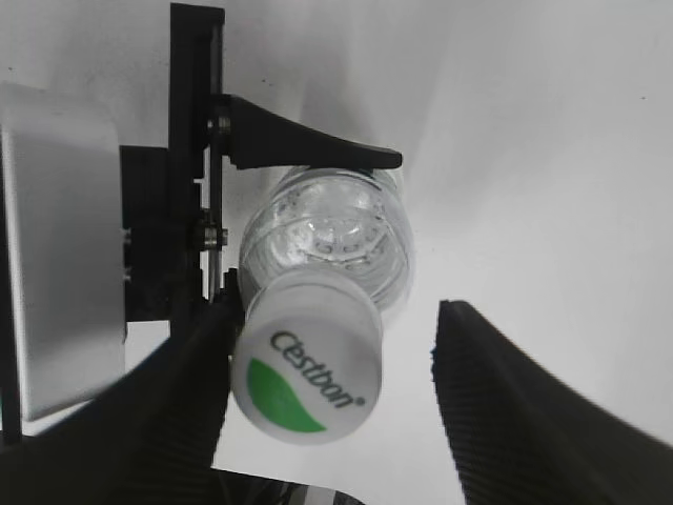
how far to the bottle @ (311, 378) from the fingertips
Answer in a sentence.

The Euclidean distance from the gripper fingertips to the bottle @ (311, 378) is 1.8cm.

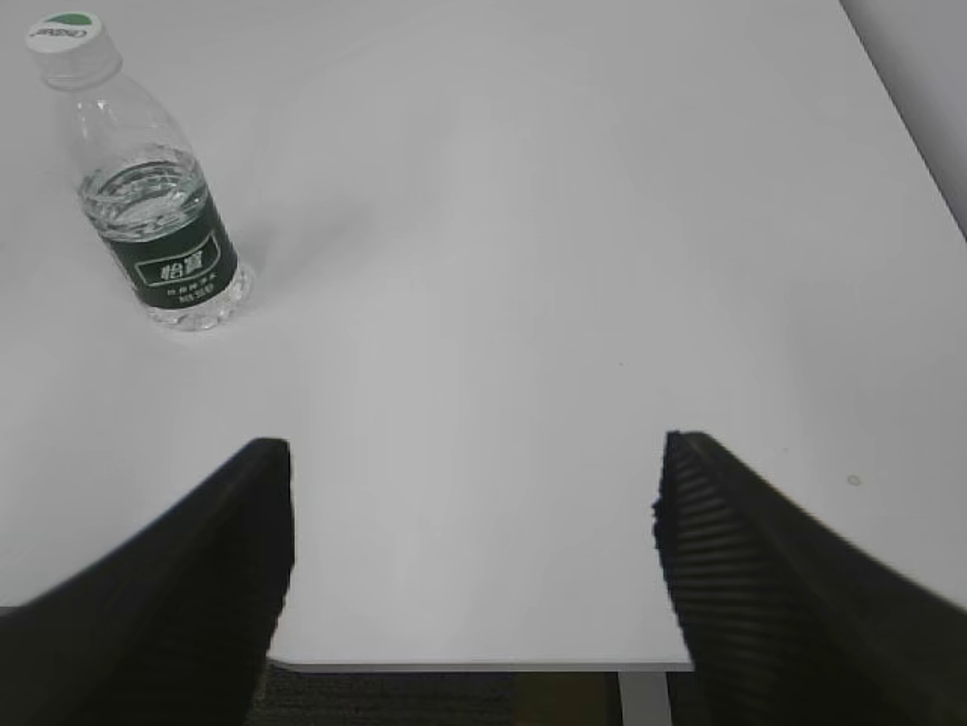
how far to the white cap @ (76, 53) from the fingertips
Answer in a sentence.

The Euclidean distance from the gripper fingertips to the white cap @ (76, 53) is 28.7cm.

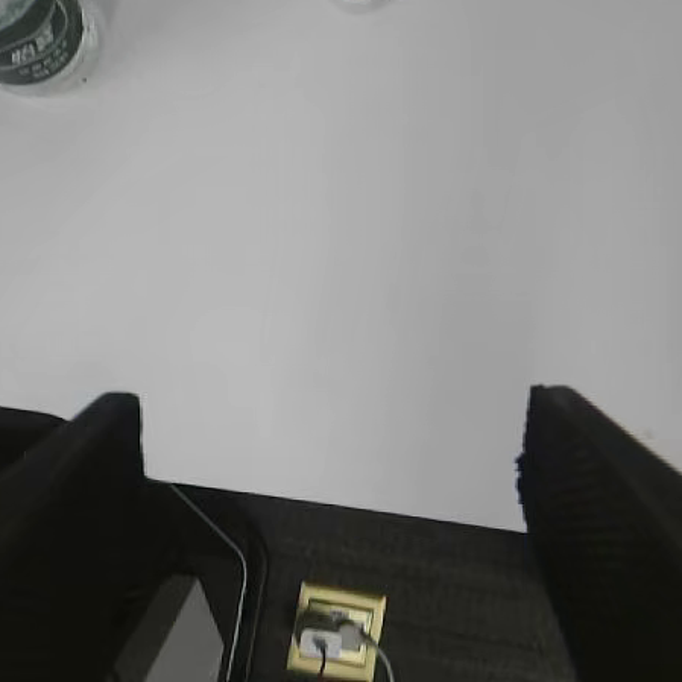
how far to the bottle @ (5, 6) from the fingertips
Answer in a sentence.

The Euclidean distance from the gripper fingertips to the bottle @ (5, 6) is 26.2cm.

